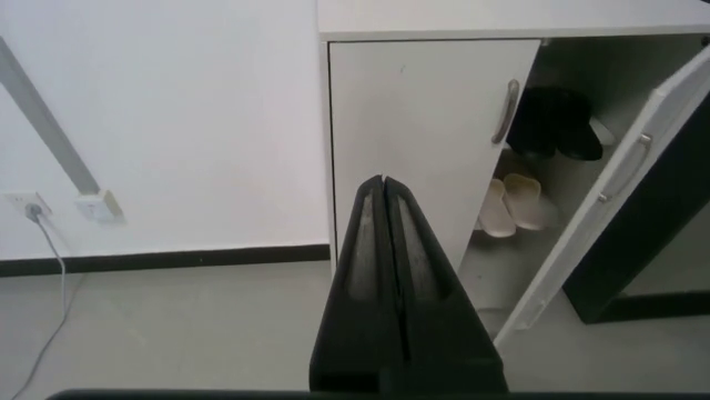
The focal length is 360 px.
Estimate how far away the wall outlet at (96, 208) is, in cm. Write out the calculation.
Actual span ≈ 9.1 cm
Opposite edges: (82, 212), (117, 203)
Span in the image = √((117 - 82)² + (212 - 203)²) = 36 px
Depth = focal length × actual span / span in the image = 360 × 9.1 / 36 = 91.0 cm
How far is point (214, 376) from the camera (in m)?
0.927
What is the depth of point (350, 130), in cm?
48.5
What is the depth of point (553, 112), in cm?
67.6
